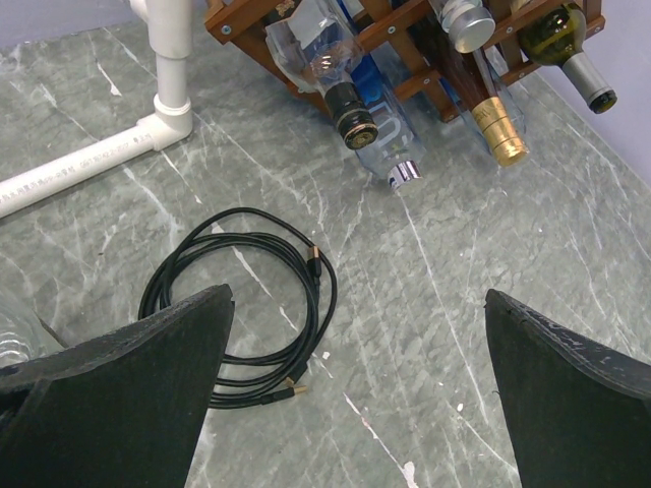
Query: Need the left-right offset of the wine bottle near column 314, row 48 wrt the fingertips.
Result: 4.6 cm to the left
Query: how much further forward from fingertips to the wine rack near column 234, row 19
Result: about 26.9 cm
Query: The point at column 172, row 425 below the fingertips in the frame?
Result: yes
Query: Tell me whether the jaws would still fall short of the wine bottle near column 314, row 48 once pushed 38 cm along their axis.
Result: no
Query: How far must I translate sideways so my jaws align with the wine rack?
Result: 10.6 cm to the left
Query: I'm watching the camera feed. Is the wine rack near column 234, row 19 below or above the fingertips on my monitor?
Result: above
